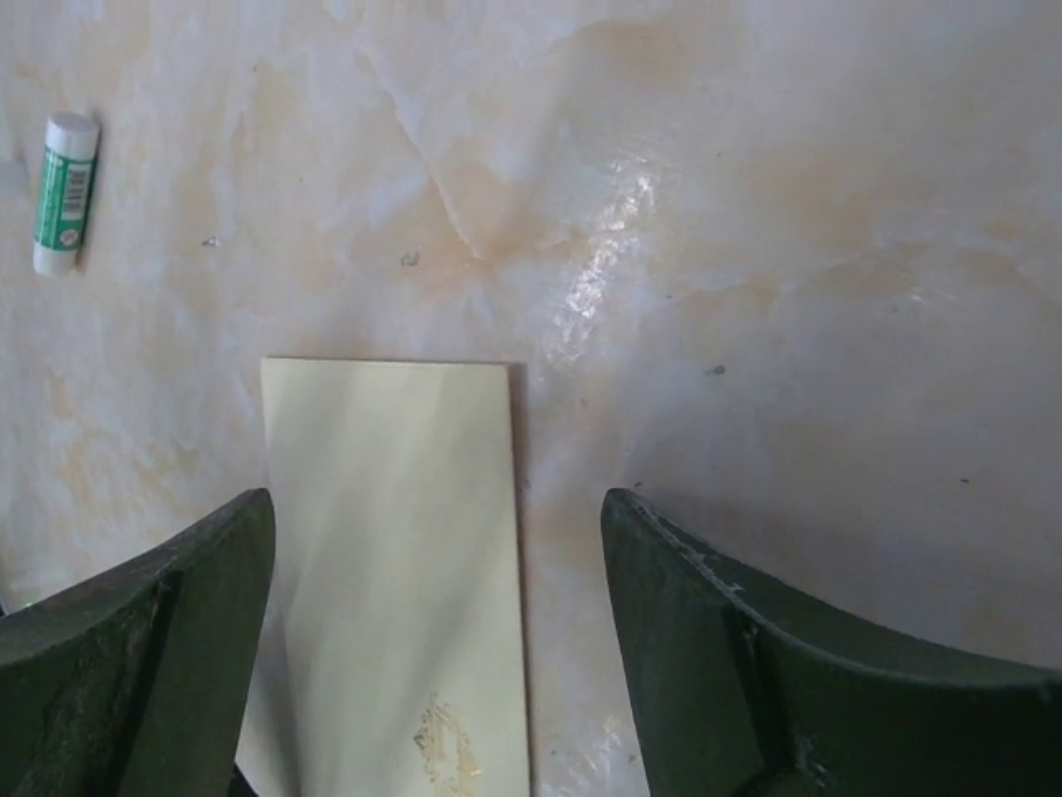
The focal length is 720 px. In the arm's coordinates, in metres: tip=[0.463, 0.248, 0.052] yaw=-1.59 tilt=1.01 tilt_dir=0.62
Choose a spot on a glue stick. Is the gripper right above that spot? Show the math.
Glue stick: pixel (68, 150)
Where the gripper would land: (529, 478)
Offset right in the image ≈ -0.236 m
Offset up in the image ≈ 0.107 m
Image right, in the arm's axes = (cos(yaw), sin(yaw)) = (cos(-1.59), sin(-1.59)) = (-0.019, -1.000)
Image up, in the arm's axes = (-sin(yaw), cos(yaw)) = (1.000, -0.019)
Move = offset right × image right + offset up × image up = -0.236 × (-0.019, -1.000) + 0.107 × (1.000, -0.019) = (0.111, 0.234) m
Target = tip + move = (0.463, 0.248) + (0.111, 0.234) = (0.574, 0.482) m
Length of the move = √(0.111² + 0.234²) = 0.259 m
Lined up (within 0.02 m)? 0.259 ≥ 0.02, so no
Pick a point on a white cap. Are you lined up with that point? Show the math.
White cap: pixel (0, 175)
Where the gripper would land: (529, 478)
Offset right in the image ≈ -0.346 m
Offset up in the image ≈ 0.112 m
Image right, in the arm's axes = (cos(yaw), sin(yaw)) = (cos(-1.59), sin(-1.59)) = (-0.019, -1.000)
Image up, in the arm's axes = (-sin(yaw), cos(yaw)) = (1.000, -0.019)
Move = offset right × image right + offset up × image up = -0.346 × (-0.019, -1.000) + 0.112 × (1.000, -0.019) = (0.119, 0.344) m
Target = tip + move = (0.463, 0.248) + (0.119, 0.344) = (0.582, 0.592) m
Length of the move = √(0.119² + 0.344²) = 0.364 m
Lined up (within 0.02 m)? 0.364 ≥ 0.02, so no
